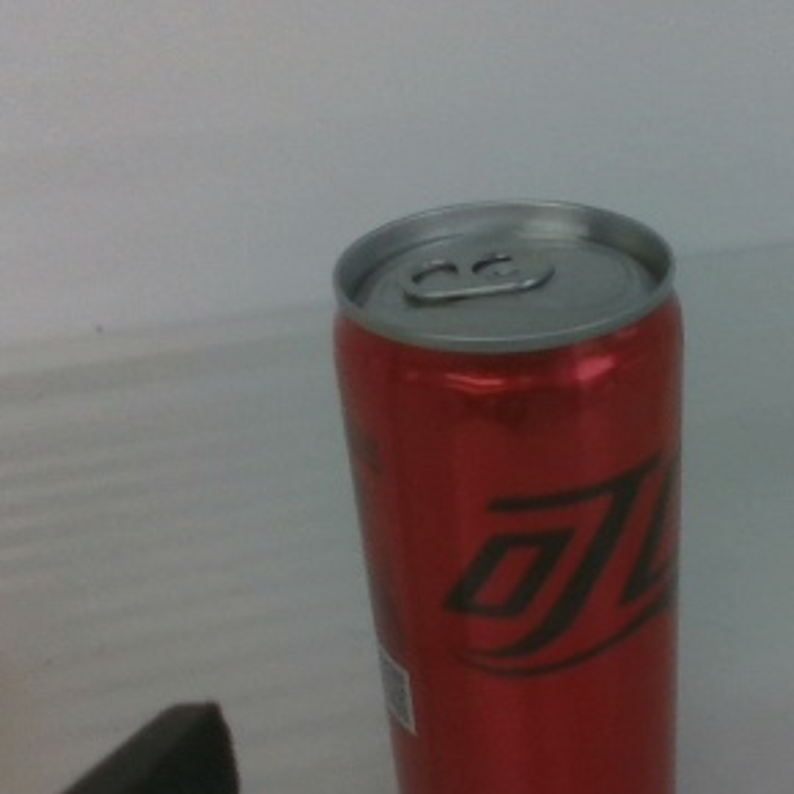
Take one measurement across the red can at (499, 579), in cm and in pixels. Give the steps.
Physical span ≈ 5.3 cm
Edges: (369, 579), (677, 579)
Span in pixels = 677 - 369 = 308 px
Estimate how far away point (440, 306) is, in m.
0.178
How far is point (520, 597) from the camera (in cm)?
19.3
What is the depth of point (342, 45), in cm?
49.0
